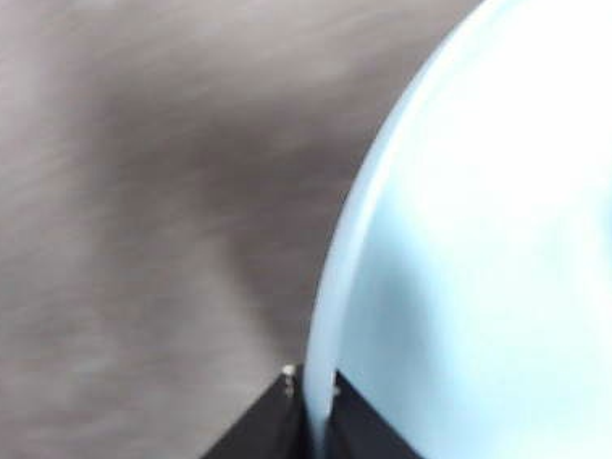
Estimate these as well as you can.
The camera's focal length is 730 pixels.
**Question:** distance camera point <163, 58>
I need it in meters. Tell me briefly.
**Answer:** About 0.299 m from the camera.

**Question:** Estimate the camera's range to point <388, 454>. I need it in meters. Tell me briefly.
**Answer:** The depth is 0.096 m.

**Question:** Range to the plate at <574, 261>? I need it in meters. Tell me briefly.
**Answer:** That's 0.182 m.

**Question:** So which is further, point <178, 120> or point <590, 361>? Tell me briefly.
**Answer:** Point <178, 120> sits farther back.

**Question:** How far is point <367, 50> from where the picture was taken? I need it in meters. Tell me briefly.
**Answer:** 0.303 m, roughly.

